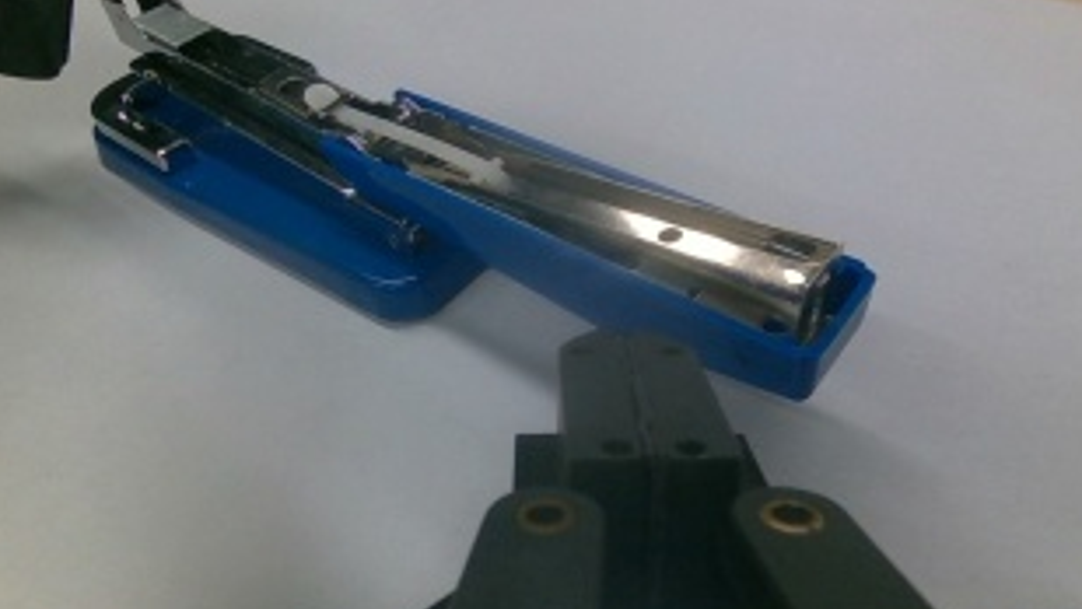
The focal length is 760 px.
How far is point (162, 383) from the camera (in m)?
0.164
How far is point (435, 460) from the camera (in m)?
0.146
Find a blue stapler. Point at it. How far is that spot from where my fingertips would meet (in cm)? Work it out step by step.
Where the fingertips would meet: at (612, 389), depth ~ 11.2 cm
Blue stapler: at (390, 197), depth ~ 16.1 cm
Ahead = object depth - fingertip depth = 16.1 - 11.2 = 4.9 cm
Right of the fingertips ~ -4.3 cm
Down from the fingertips ~ -3.8 cm
Distance = sqrt(ahead**2 + right**2 + down**2) = sqrt(4.9**2 + (-4.3)**2 + (-3.8)**2) = 7.5 cm
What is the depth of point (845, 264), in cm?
11.9
